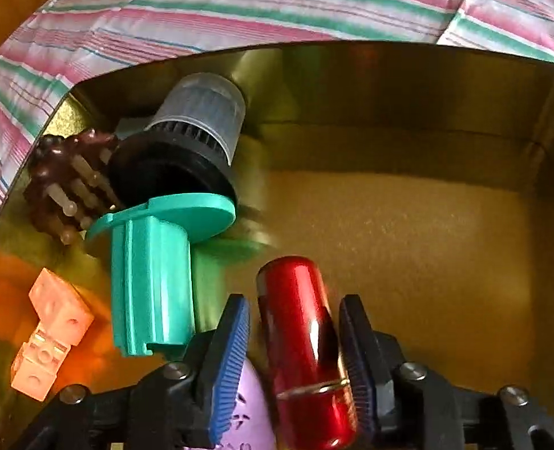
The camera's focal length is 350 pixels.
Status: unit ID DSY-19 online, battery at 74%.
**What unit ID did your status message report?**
DSY-19

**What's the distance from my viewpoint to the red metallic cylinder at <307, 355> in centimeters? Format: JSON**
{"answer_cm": 10.6}

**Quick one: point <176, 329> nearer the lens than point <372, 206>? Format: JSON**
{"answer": true}

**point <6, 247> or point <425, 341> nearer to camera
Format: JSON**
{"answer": "point <425, 341>"}

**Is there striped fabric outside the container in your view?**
Yes, along the top.

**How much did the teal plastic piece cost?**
I can't tell its price from the photo.

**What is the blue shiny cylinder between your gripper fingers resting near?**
The shiny cylinder between your fingers is red, not blue, and it is near a purple object.

